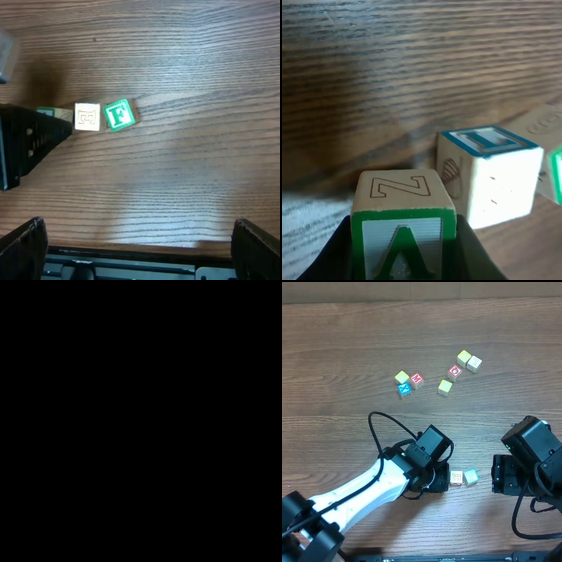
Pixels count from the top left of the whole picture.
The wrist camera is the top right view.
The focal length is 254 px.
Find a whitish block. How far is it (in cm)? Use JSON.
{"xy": [488, 178], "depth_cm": 9.1}
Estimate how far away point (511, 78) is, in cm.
11.5
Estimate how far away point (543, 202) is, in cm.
15.4
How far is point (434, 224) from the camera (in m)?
0.07
